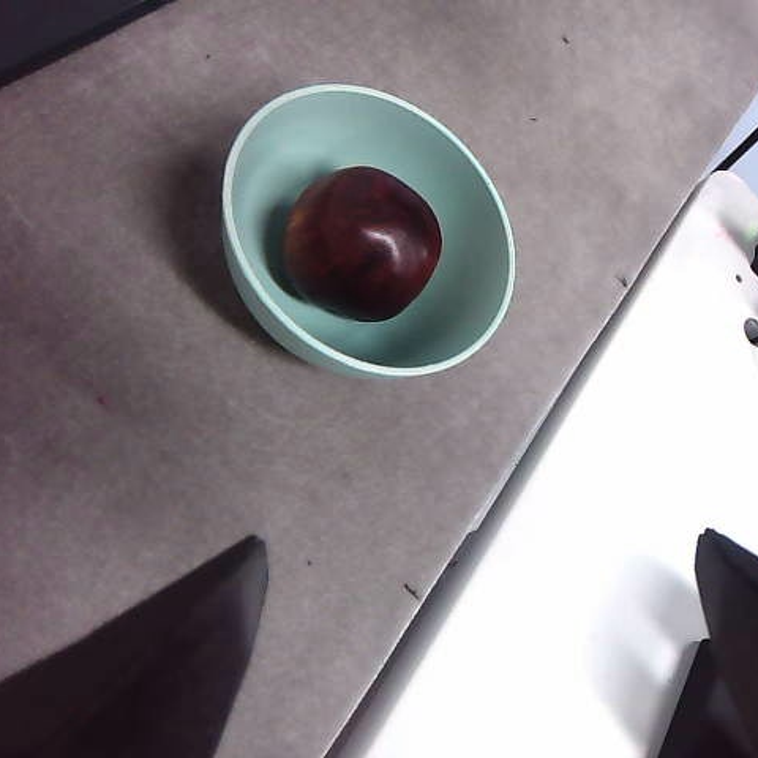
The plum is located 0.17 meters from the end effector's fingertips.
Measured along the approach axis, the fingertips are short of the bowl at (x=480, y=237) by 0.21 meters.
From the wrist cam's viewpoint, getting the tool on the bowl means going up.
